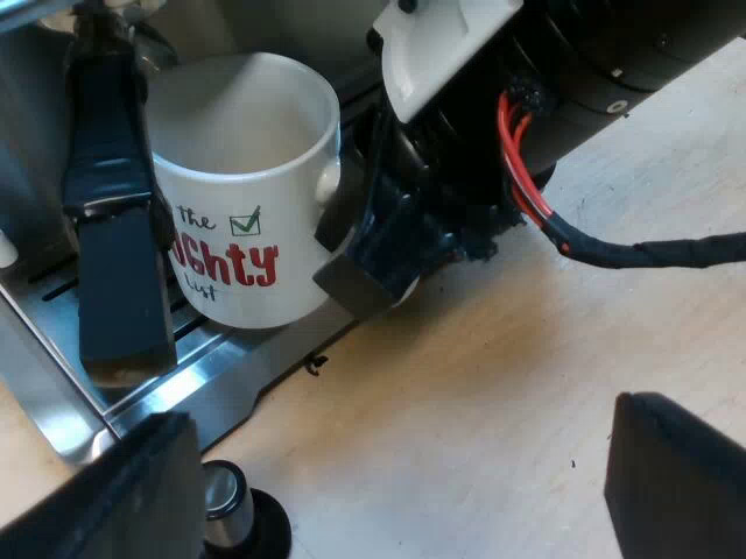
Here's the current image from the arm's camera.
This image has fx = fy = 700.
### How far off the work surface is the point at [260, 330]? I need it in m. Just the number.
0.052

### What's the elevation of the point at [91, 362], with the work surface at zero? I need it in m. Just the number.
0.194

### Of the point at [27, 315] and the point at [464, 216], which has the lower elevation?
point at [27, 315]

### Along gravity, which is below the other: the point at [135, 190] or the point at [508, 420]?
point at [508, 420]

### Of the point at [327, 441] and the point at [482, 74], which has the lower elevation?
point at [327, 441]

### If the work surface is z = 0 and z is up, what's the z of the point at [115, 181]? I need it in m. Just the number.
0.200

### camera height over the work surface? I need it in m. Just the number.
0.334

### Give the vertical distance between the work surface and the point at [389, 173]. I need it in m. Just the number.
0.198

